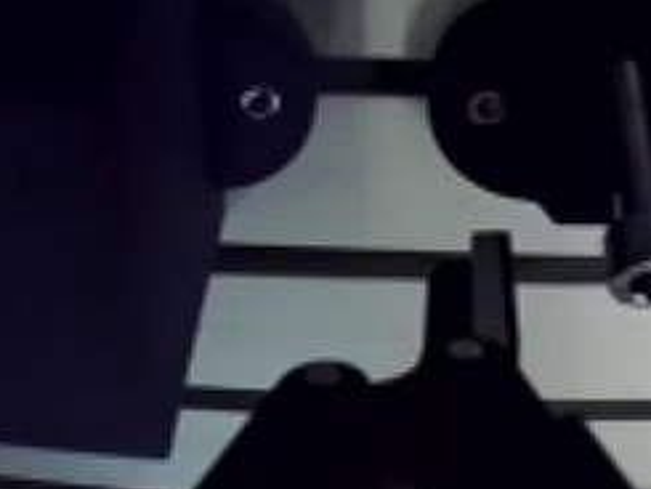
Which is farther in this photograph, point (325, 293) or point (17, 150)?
point (325, 293)

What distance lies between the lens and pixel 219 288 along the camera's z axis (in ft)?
0.811

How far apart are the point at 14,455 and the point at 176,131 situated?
166 mm

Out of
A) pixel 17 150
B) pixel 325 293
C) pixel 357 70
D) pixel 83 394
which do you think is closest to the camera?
pixel 17 150

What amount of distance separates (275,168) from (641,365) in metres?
0.111

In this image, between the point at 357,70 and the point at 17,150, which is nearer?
the point at 17,150

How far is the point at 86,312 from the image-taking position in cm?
15.6

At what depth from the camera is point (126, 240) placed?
149 millimetres

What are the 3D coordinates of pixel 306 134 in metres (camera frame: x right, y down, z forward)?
(-0.004, -0.022, 0.205)

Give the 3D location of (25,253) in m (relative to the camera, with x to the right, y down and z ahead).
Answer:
(-0.045, 0.002, 0.150)

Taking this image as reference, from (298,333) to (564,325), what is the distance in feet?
0.215

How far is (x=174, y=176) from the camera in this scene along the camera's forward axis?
0.176 m

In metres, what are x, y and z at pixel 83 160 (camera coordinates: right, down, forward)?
(-0.033, -0.011, 0.138)

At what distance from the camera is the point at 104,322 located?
0.514 ft

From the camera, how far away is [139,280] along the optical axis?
15.6 centimetres

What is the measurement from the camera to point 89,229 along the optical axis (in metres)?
0.145

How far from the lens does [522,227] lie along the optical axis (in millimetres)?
228

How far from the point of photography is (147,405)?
168mm

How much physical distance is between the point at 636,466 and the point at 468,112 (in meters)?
0.136

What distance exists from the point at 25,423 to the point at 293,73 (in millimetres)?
84

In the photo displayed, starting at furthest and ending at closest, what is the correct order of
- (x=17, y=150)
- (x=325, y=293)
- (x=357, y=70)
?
(x=325, y=293) > (x=357, y=70) > (x=17, y=150)

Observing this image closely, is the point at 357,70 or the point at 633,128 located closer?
the point at 633,128

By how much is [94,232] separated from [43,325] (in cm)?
2.3
